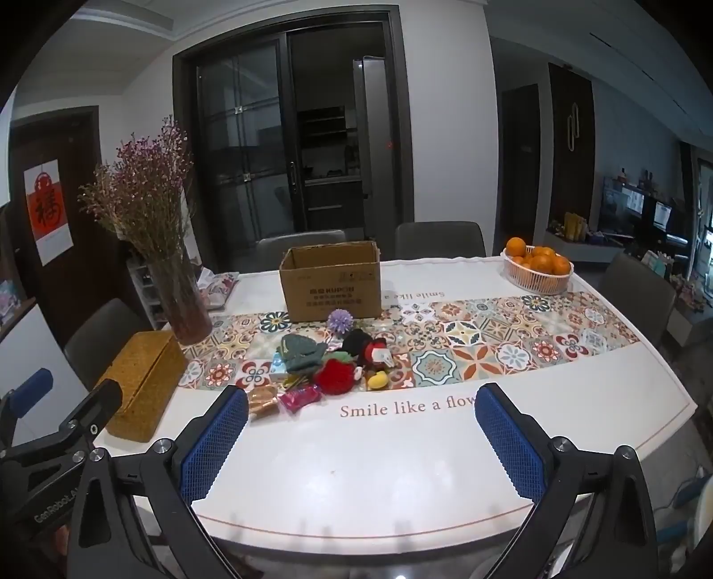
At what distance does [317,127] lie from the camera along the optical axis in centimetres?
307.2

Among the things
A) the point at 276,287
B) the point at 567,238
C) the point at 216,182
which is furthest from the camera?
the point at 567,238

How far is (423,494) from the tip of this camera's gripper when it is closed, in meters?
0.303

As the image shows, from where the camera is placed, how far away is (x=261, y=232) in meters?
1.859

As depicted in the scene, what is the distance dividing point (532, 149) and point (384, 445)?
3.308m

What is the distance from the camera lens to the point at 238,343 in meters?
0.634

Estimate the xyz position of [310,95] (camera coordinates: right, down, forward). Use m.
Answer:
(-0.658, -2.789, 2.783)

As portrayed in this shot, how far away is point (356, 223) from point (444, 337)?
3.251 metres

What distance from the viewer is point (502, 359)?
20.48 inches

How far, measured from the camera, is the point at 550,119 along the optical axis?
1832 millimetres

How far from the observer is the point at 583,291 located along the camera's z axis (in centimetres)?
71.2

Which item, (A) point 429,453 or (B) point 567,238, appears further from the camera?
(B) point 567,238

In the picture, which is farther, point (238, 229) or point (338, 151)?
point (338, 151)

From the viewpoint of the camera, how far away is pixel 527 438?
7.0 centimetres

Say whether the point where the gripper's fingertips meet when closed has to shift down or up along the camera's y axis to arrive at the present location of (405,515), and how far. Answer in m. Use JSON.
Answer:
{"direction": "down", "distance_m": 0.243}

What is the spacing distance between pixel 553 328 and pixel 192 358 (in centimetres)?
92.1

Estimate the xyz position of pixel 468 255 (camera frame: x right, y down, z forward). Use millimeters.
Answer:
(424, -204, 1017)

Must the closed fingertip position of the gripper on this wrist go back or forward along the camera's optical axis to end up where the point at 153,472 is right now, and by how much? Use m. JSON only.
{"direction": "back", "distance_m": 0.077}

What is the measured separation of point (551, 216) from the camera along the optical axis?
2.351 metres

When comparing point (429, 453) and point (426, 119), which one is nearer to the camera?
point (429, 453)

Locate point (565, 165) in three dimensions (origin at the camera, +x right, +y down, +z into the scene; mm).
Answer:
(2176, -1499, 2020)

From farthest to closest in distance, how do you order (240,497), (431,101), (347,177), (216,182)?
(347,177) → (216,182) → (431,101) → (240,497)

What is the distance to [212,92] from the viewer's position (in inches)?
49.35

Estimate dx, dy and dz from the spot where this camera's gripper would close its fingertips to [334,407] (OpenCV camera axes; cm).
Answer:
(-4.8, 14.0, 33.2)

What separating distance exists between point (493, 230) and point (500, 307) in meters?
1.305

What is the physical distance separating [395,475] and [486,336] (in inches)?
15.16

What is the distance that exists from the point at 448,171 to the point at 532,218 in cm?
188.5
